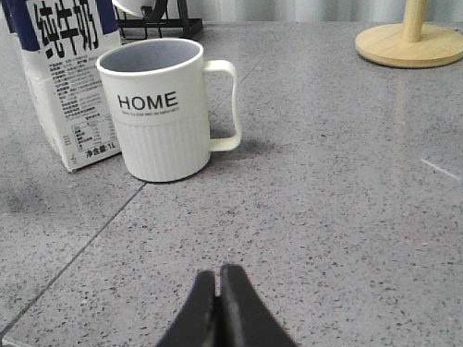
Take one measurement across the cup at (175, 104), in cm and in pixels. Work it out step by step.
Real size: about 11.6 cm
Edges: (157, 39), (196, 173)
Size in the image = sqrt((196 - 157)^2 + (173 - 39)^2) = 140 px
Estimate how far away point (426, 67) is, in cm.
51.8
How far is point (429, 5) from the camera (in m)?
0.713
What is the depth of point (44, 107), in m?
0.380
